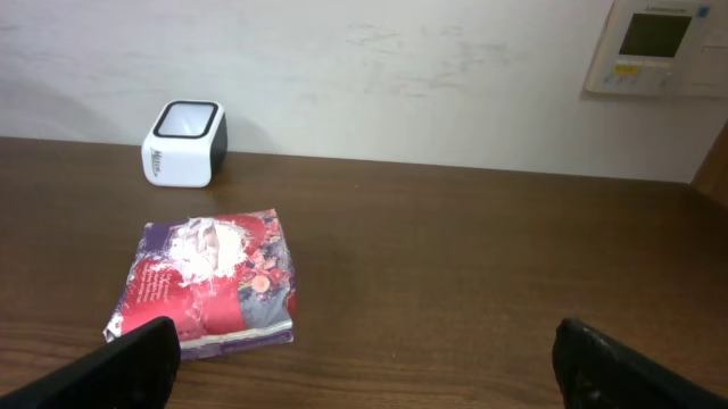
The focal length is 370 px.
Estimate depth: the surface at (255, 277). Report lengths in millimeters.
That's 272 millimeters.

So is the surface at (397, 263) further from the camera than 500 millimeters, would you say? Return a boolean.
False

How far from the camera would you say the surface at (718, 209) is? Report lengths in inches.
Approximately 22.1 inches.

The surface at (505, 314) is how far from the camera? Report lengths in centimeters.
Depth: 34.1 centimeters.

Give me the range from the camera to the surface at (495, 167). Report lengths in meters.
About 0.632 meters from the camera.

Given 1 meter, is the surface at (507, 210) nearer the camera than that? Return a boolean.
True

